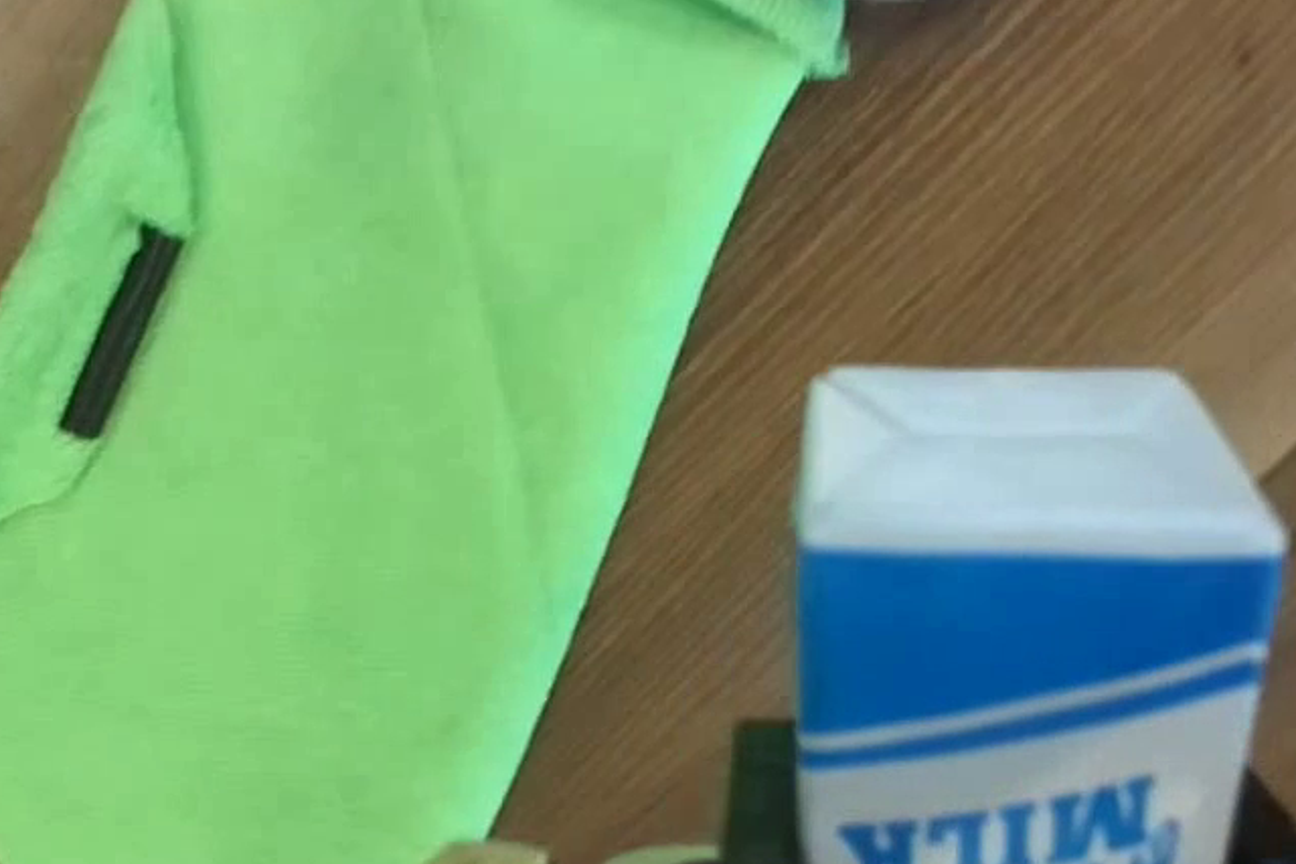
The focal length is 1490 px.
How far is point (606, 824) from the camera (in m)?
0.395
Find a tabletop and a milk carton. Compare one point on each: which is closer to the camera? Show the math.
Tabletop: pixel (1116, 185), depth ≈ 33.2 cm
Milk carton: pixel (1027, 729), depth ≈ 12.7 cm
Depths: 12.7 < 33.2
Closer to the camera: milk carton
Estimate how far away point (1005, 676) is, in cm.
12.5
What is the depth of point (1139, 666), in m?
0.124
